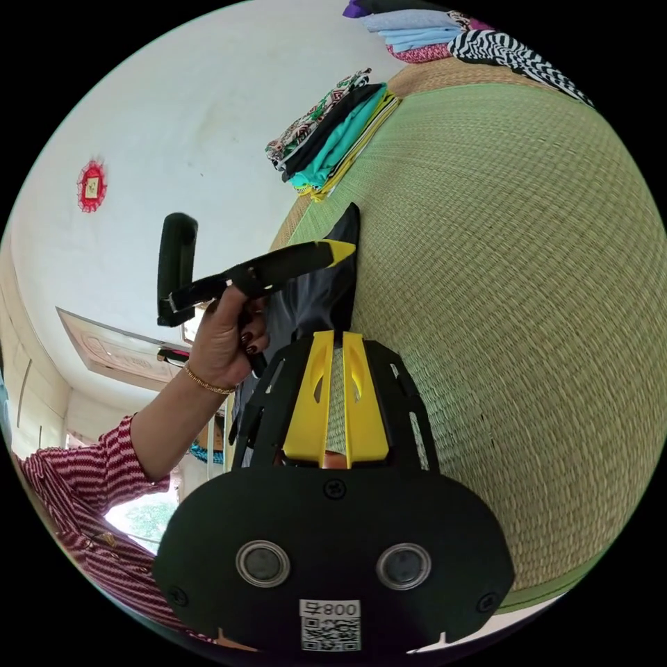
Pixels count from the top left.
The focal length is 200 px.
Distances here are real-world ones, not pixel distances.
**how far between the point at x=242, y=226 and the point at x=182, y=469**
Roughly 308.7 centimetres in a straight line.

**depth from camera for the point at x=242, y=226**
Roughly 68.7 centimetres.

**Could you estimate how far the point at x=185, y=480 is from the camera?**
Approximately 185.0 centimetres.

